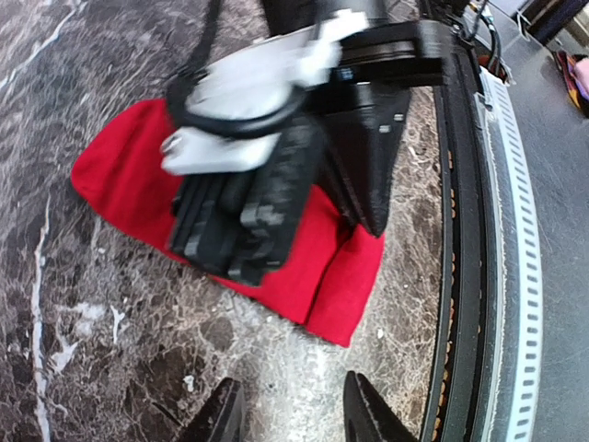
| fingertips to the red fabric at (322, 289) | 2.8 inches |
